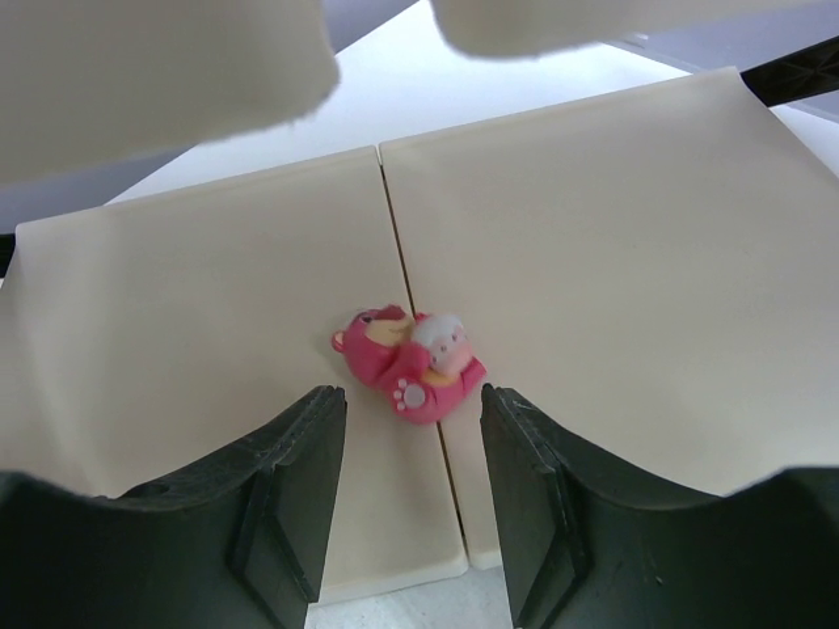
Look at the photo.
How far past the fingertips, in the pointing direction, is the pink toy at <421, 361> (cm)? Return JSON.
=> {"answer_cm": 2.7}
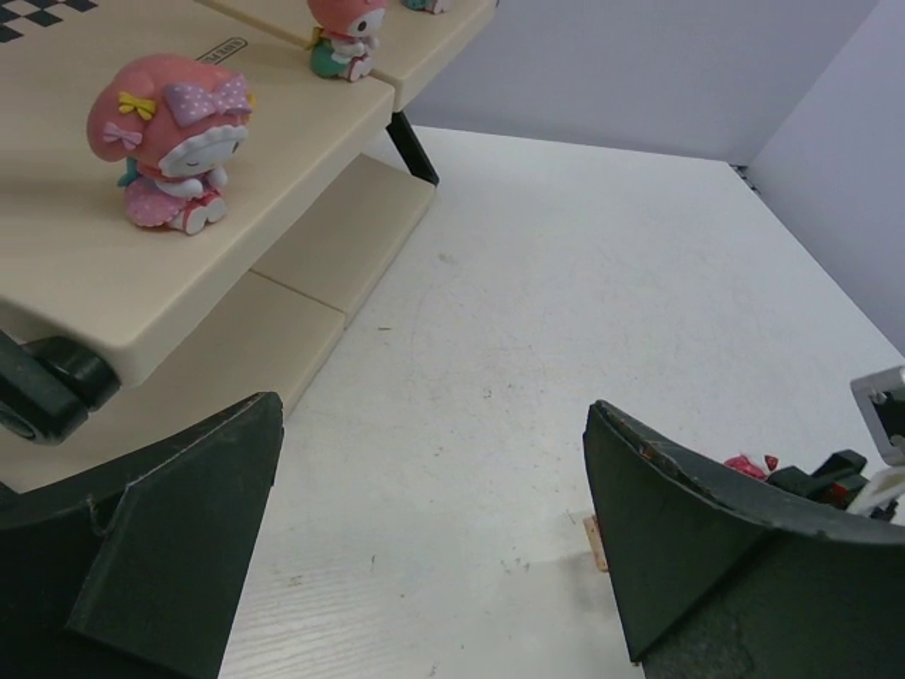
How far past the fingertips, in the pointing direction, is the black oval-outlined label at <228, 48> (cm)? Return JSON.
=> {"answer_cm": 23.6}
